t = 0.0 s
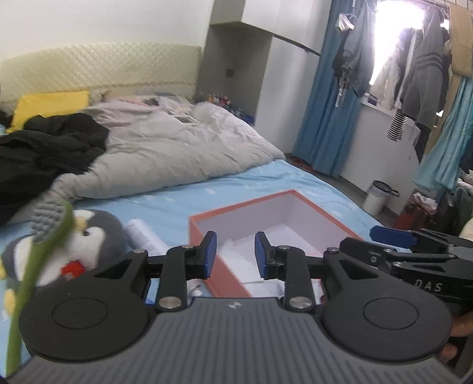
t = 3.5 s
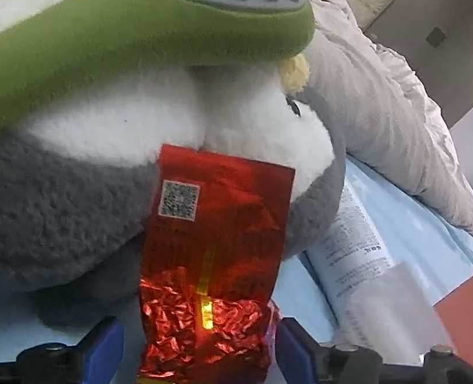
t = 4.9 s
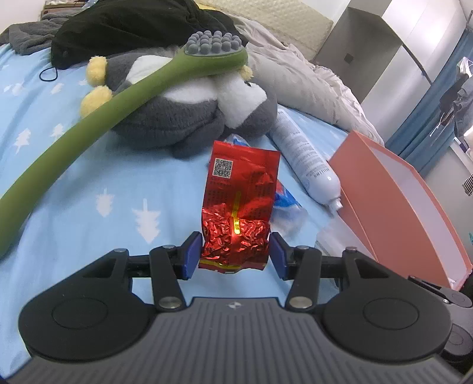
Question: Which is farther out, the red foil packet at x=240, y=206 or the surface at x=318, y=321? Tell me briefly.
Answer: Probably the red foil packet at x=240, y=206.

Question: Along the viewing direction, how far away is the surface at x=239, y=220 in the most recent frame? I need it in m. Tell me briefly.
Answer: Roughly 0.16 m from the viewpoint.

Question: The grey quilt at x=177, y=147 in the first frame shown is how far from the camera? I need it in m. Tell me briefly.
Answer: Estimated at 0.71 m.

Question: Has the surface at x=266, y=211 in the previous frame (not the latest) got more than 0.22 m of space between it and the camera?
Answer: No.

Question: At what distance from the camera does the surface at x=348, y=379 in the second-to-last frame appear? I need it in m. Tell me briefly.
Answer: About 0.09 m.

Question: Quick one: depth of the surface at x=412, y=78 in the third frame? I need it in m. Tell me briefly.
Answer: Roughly 1.44 m.

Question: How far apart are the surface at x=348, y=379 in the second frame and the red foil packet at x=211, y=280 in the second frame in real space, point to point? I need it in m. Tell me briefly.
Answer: Looks like 0.08 m.

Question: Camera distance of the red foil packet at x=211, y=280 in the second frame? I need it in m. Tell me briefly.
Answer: The red foil packet at x=211, y=280 in the second frame sits about 0.15 m away.

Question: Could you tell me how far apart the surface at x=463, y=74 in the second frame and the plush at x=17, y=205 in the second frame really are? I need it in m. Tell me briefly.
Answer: Around 2.10 m, point to point.

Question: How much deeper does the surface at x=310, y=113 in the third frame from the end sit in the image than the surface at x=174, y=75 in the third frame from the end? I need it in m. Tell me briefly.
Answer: It's 0.61 m farther away.

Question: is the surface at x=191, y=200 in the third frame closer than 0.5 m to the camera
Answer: Yes.

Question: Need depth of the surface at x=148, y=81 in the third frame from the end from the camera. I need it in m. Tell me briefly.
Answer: Roughly 1.59 m from the viewpoint.

